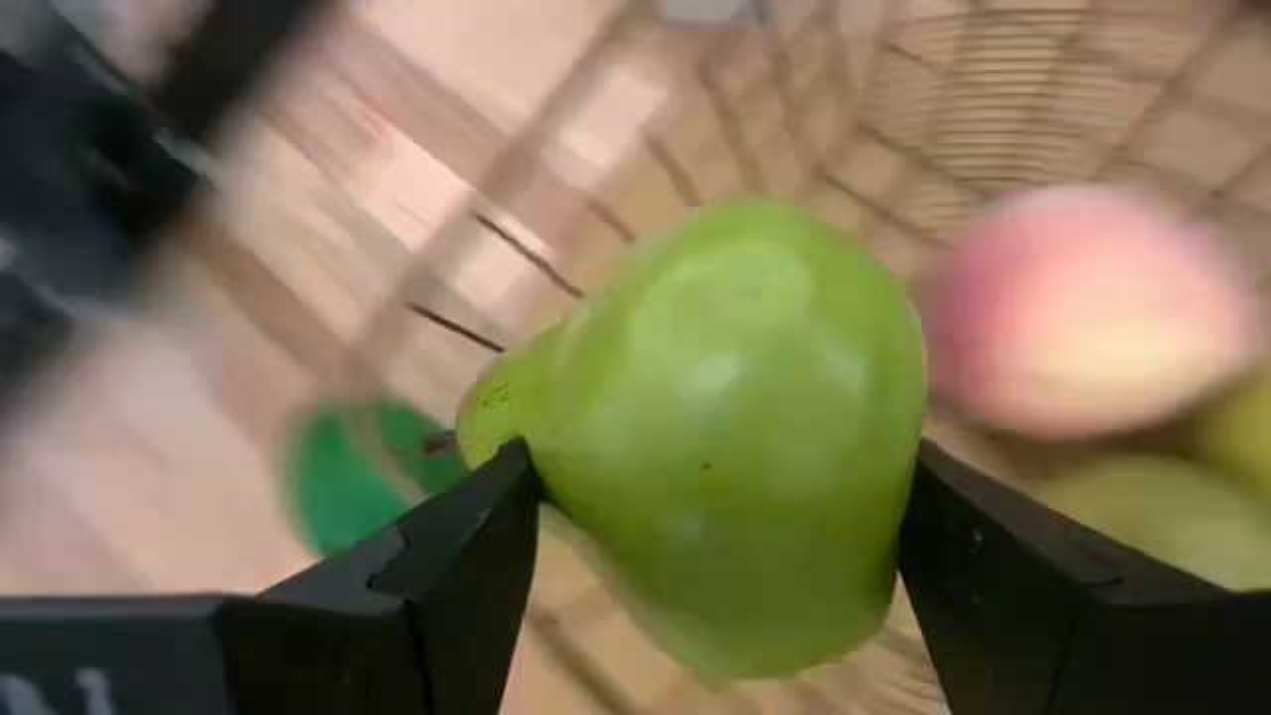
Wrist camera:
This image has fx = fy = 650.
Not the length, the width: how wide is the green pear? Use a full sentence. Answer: Edge to edge, the green pear spans 0.060 metres.
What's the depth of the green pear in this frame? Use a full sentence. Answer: From where the picture was taken, the green pear is about 0.079 metres away.
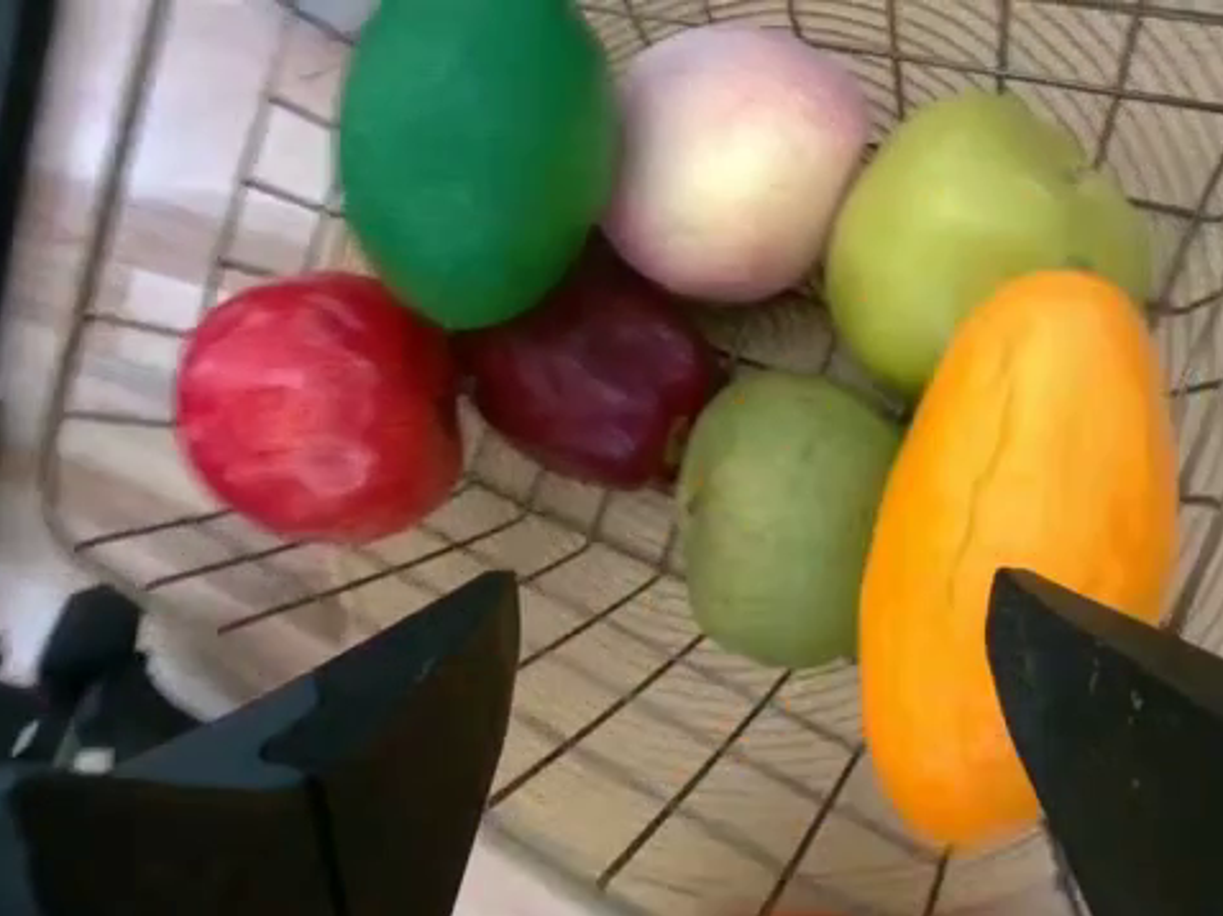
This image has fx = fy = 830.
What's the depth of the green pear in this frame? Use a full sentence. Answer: From where the picture was taken, the green pear is about 0.199 metres away.
